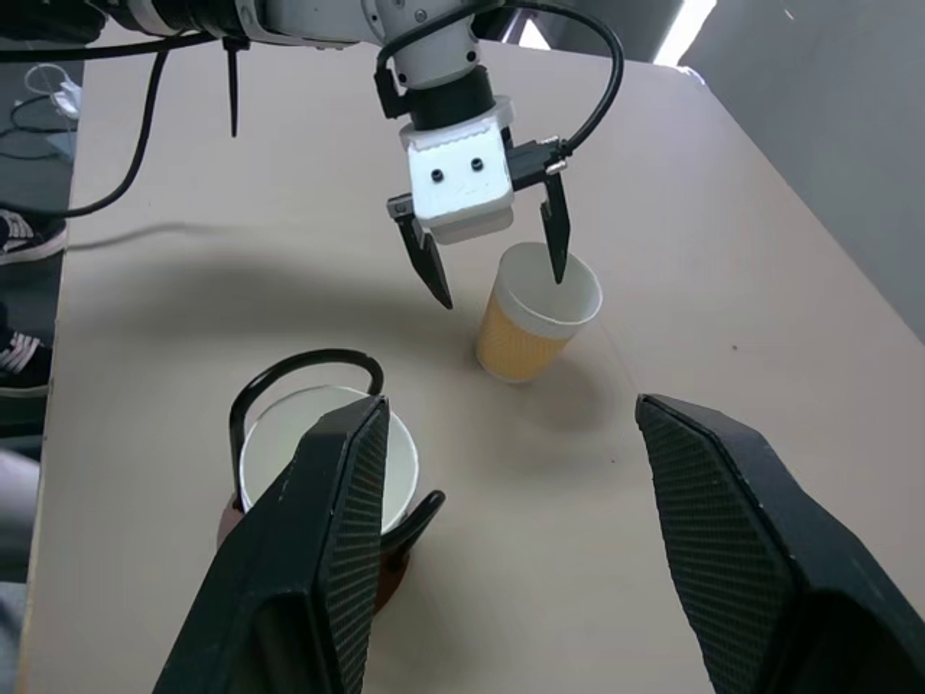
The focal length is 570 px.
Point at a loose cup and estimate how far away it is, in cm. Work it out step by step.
Position in the image: (532, 318)
Edges: (489, 301), (582, 329)
Apparent span = sqrt((582 - 489)**2 + (329 - 301)**2) = 97 px
True span ~ 6.3 cm
Distance from the camera = focal length * true span / apparent span = 570 * 6.3 / 97 = 37.0 cm
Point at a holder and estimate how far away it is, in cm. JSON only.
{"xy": [275, 446], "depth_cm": 25.4}
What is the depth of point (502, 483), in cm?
36.7
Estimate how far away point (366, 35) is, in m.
0.29
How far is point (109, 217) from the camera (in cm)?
41.0
